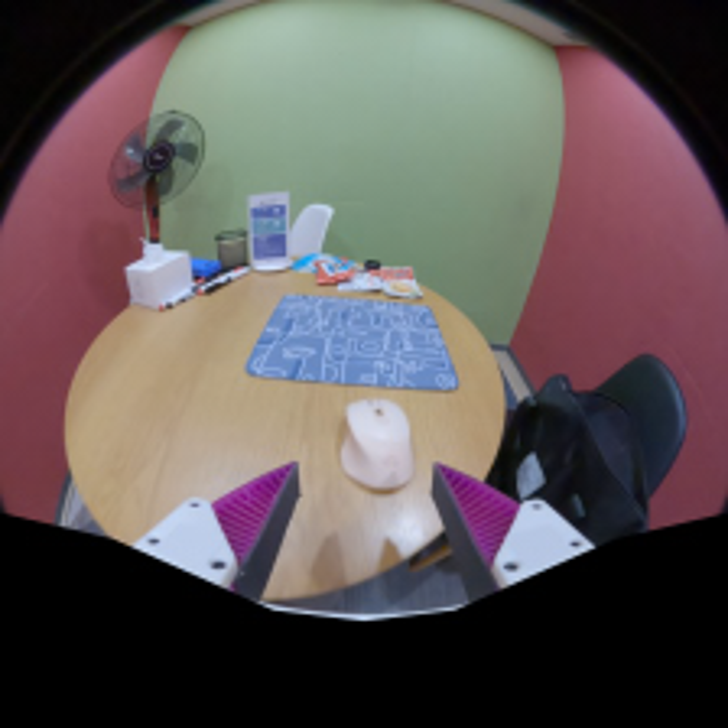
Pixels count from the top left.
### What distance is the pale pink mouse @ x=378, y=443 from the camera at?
Estimated at 255mm.

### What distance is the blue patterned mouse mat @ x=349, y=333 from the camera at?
Estimated at 464mm.

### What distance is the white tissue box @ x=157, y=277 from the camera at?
Estimated at 451mm.

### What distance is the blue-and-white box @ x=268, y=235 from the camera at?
Estimated at 611mm.

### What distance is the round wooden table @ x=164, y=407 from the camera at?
Estimated at 297mm.

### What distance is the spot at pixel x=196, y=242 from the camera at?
Estimated at 1287mm.

